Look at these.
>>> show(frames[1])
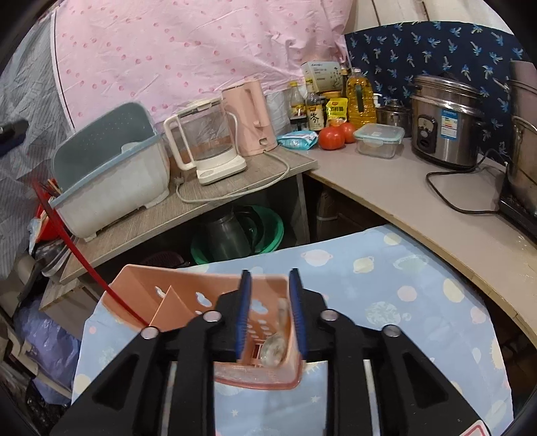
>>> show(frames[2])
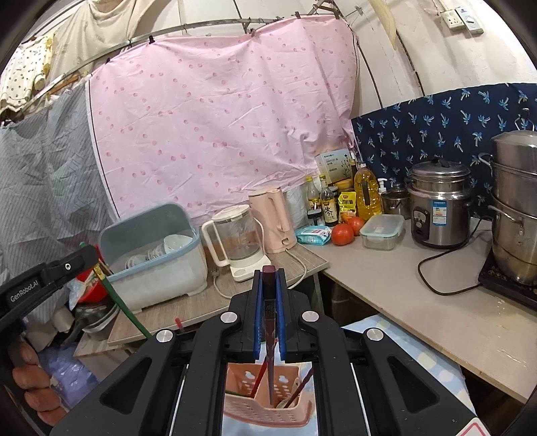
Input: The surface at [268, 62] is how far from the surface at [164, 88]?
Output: 21.0 inches.
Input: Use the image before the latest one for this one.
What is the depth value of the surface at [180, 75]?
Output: 21.8 inches.
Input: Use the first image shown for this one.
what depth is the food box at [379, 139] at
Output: 19.2 inches.
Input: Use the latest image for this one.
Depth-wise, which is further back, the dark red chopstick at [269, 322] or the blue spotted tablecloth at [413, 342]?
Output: The blue spotted tablecloth.
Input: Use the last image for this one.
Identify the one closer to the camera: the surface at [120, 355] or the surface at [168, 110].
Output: The surface at [120, 355].
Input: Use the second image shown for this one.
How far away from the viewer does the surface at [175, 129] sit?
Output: 29.1 inches.
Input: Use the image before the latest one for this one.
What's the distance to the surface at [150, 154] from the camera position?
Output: 17.7 inches.
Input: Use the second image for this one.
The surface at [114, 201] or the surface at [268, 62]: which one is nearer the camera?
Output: The surface at [114, 201].
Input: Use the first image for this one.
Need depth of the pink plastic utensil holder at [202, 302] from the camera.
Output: 7.8 inches.
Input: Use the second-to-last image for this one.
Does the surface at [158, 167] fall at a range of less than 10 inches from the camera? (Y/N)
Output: N.
